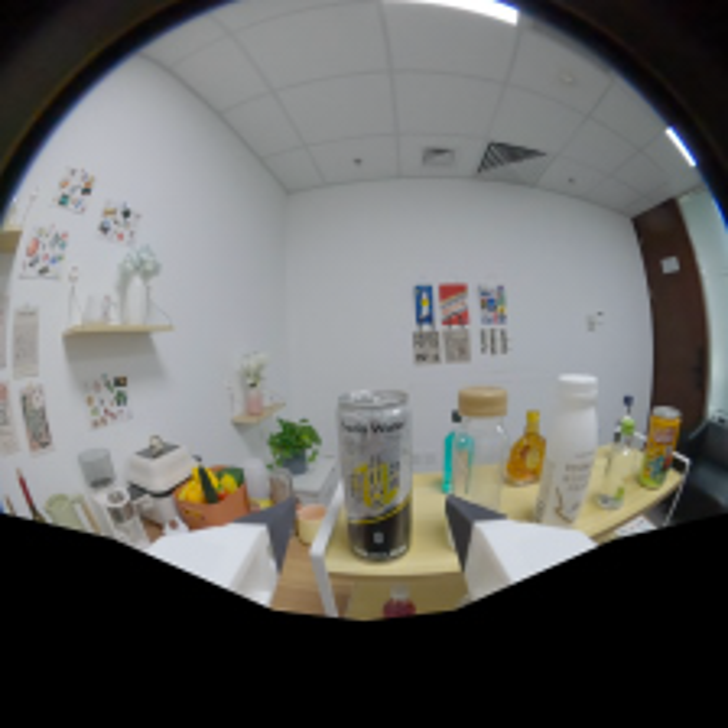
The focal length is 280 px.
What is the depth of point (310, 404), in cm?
210.6
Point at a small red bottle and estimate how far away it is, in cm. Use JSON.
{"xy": [398, 606], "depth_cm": 22.6}
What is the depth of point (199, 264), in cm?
104.2
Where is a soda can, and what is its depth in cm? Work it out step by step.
Pixel: (375, 427)
Edge pixels: (342, 476), (411, 476)
Size in pixels = 411 - 342 = 69 px
Real size ~ 4.9 cm
Depth = focal length * real size / size in pixels = 280 * 4.9 / 69 = 19.9 cm
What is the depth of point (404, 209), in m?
1.909
